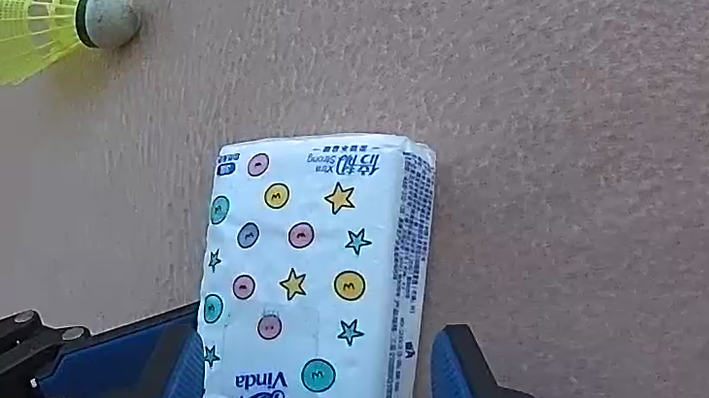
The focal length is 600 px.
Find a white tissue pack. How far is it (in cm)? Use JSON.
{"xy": [320, 228], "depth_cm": 13.1}
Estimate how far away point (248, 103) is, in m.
0.197
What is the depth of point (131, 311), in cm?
20.7
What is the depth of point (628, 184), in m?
0.122
